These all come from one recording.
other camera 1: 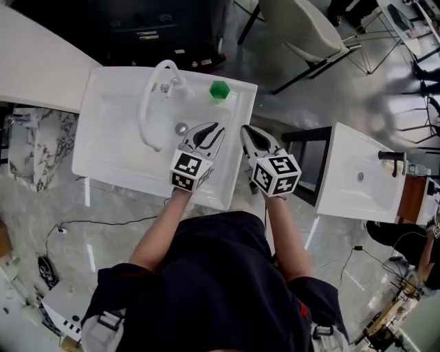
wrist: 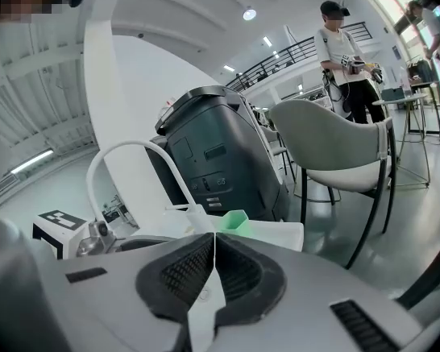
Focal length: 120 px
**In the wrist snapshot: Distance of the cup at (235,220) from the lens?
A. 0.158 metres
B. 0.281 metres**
B. 0.281 metres

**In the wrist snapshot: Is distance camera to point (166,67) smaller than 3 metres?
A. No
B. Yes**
B. Yes

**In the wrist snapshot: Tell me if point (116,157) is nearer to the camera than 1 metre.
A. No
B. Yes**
B. Yes

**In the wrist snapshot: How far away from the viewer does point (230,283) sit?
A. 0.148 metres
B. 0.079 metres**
B. 0.079 metres

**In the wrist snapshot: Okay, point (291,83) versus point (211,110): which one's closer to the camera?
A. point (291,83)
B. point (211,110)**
B. point (211,110)

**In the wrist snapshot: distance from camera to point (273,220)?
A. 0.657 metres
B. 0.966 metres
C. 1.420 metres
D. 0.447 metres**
A. 0.657 metres

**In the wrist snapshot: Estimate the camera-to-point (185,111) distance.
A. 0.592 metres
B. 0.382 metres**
A. 0.592 metres

